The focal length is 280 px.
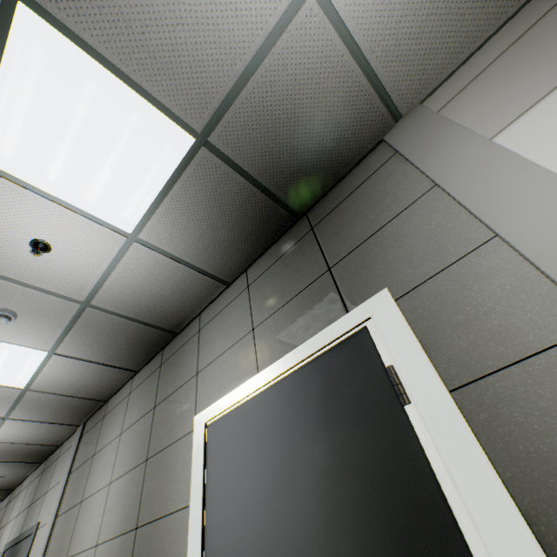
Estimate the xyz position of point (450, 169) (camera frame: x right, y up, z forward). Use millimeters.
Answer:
(934, 594, 1514)

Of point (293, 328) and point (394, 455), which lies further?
point (293, 328)

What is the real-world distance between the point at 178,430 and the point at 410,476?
202 cm

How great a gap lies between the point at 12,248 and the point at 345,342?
8.58 feet

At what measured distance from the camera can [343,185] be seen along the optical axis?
2.20 m

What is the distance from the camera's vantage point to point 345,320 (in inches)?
63.2

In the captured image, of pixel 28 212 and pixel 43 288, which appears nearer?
pixel 28 212

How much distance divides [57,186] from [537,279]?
273 centimetres

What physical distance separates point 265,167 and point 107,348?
279 cm

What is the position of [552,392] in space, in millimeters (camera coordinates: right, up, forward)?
(900, -376, 916)

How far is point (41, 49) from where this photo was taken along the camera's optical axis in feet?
4.72

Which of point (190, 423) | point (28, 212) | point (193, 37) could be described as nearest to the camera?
point (193, 37)

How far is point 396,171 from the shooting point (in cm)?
185

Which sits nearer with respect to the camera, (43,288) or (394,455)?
(394,455)

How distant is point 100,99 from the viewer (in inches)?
63.9

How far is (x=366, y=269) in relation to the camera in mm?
1684

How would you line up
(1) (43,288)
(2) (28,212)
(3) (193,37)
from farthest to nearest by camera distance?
1. (1) (43,288)
2. (2) (28,212)
3. (3) (193,37)

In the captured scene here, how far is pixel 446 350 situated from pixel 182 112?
195 centimetres

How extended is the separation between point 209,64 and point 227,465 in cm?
245

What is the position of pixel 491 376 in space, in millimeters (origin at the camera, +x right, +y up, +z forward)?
(800, -368, 1047)

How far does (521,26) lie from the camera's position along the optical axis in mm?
1601

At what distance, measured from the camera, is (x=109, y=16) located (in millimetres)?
1397

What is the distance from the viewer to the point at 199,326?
300cm
